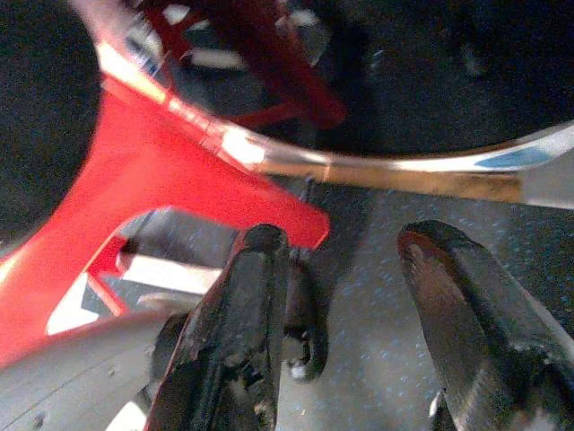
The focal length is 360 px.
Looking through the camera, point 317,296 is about 63.4 cm away.
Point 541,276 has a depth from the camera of 53.8 cm.
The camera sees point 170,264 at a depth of 74.6 cm.
